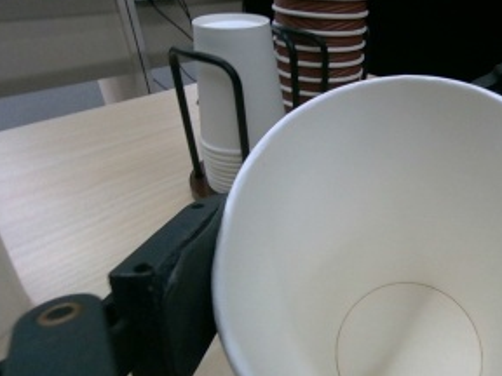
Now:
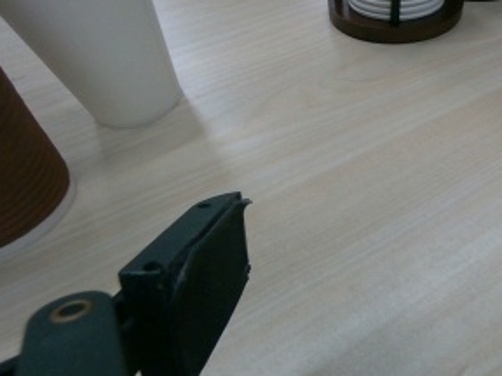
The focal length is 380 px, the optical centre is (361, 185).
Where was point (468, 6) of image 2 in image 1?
hidden
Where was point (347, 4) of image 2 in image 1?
[208, 183]
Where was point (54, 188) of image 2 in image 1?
out of view
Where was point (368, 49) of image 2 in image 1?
hidden
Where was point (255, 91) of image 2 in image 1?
hidden
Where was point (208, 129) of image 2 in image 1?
hidden
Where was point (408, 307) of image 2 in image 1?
out of view
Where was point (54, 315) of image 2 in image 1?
on the gripper
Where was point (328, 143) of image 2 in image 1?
hidden
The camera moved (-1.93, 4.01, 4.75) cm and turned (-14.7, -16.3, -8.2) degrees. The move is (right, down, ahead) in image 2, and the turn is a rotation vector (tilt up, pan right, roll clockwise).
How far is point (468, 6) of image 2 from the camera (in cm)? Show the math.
Same point in image 1: hidden, so can't triangulate
Estimated depth: about 31.3 cm
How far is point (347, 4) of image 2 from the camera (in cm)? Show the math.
Same point in image 1: (208, 183)
Lens distortion: small
With the camera's turn undone = (208, 183) rotated by (14.7, 16.3, 8.2) degrees = (329, 73)
Parallax in y = 73 - 4 = 69 px
Pixels from centre = 73 - 185 = -112 px
Depth = (focal length * move down - pixels from centre * move ahead) / parallax = (380 * 4.01 - (-112) * 4.75) / 69 = (1523.8 - (-532)) / 69 = 2055.8 / 69 = 29.8 cm
